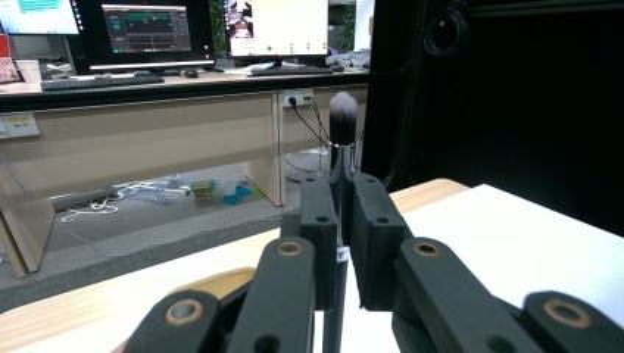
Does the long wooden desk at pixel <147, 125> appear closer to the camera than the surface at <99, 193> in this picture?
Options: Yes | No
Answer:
Yes
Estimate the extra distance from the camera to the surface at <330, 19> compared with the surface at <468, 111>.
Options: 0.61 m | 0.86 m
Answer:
0.61 m
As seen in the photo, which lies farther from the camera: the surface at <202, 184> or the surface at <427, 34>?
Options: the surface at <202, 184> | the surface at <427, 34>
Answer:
the surface at <202, 184>
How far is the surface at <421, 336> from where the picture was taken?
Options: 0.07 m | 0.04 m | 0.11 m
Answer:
0.07 m
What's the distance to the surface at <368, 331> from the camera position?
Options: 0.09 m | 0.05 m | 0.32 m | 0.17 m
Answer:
0.32 m
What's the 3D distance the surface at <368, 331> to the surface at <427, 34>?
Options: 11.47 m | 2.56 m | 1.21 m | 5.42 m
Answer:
1.21 m
